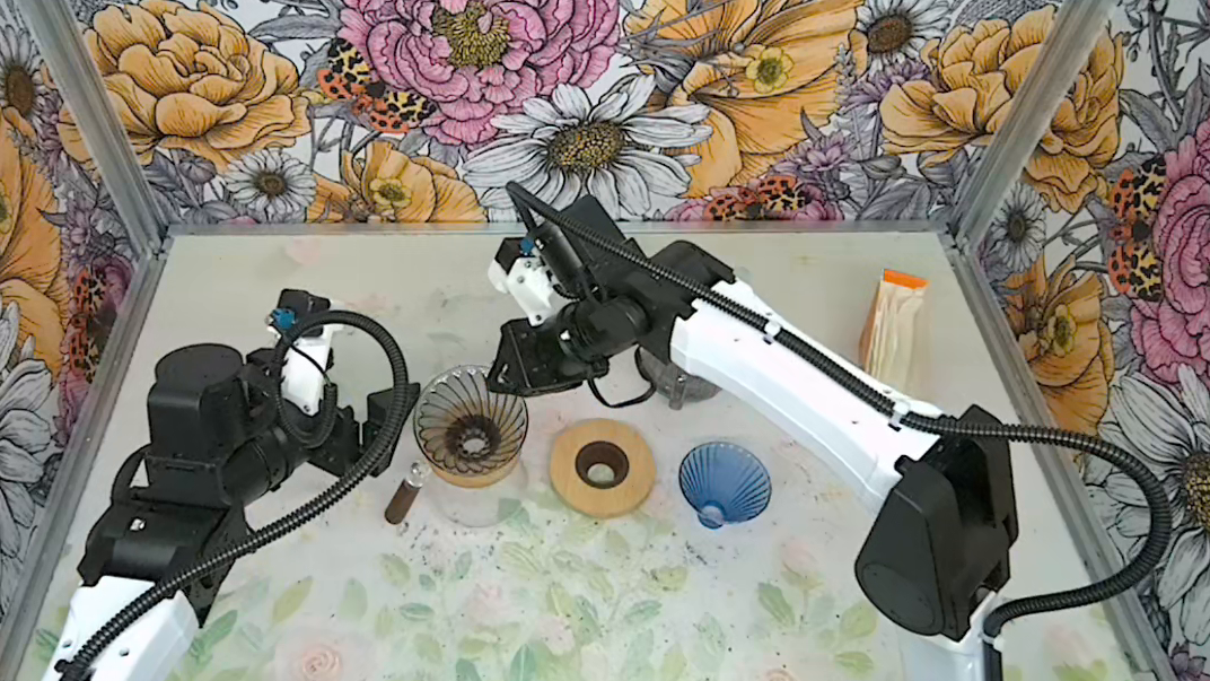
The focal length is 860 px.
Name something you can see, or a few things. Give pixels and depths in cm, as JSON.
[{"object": "coffee filter pack orange top", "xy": [892, 331], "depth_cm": 101.5}, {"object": "blue glass dripper cone", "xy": [722, 483], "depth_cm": 93.9}, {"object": "clear glass carafe brown handle", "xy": [488, 503], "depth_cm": 96.2}]
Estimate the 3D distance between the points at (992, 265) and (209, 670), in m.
1.140
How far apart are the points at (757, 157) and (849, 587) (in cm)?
58.1
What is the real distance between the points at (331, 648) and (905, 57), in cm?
95.9
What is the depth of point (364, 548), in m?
0.934
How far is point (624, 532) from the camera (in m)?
0.944
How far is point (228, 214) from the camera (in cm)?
126.3
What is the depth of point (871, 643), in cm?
87.0
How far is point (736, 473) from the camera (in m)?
0.935
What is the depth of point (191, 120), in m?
1.140
